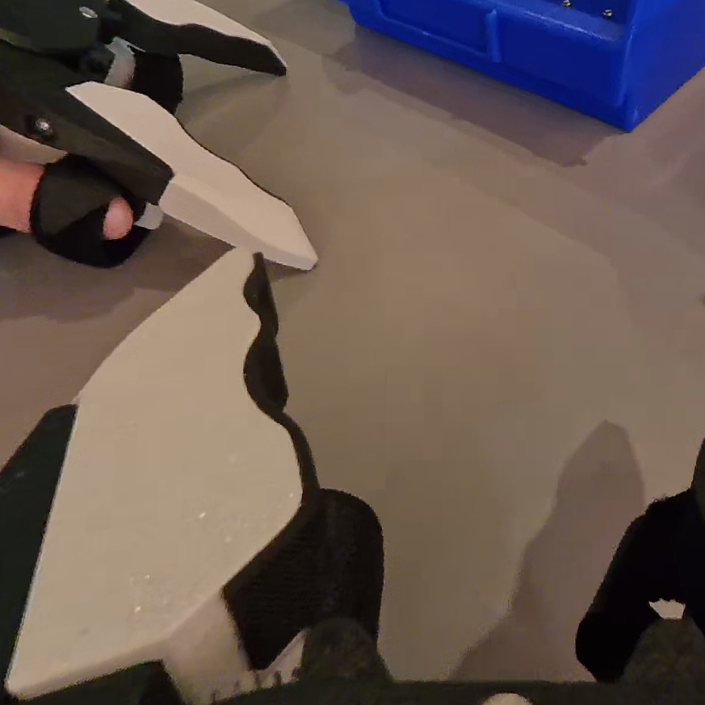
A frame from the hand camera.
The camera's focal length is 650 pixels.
(1) What is the distance between the camera and the table located at x=487, y=184? [cm] A rough figure will do. Answer in JSON.
Solution: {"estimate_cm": 25}
(2) Which is at a greater distance from the camera, the surface at x=299, y=597 or the surface at x=139, y=258? Answer in JSON.
Solution: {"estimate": "surface at x=139, y=258"}
(3) Estimate depth: the surface at x=96, y=73. [cm] A rough figure will do. Answer in JSON.
Solution: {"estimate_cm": 25}
(4) The surface at x=698, y=69 or the surface at x=98, y=135: which one is farther away from the camera? Answer in JSON.
Solution: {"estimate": "surface at x=698, y=69"}
(5) Is the surface at x=21, y=108 more in the foreground than the surface at x=350, y=56? Answer in JSON.
Solution: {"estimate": true}
(6) how far away is the surface at x=299, y=597 from the table located at x=487, y=184
[cm] A rough figure will do. Answer in JSON.
Solution: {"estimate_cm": 21}
